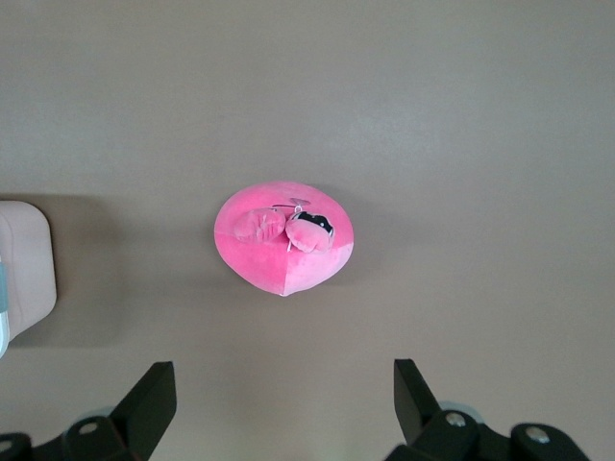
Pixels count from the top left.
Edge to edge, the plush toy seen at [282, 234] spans 16.4 centimeters.
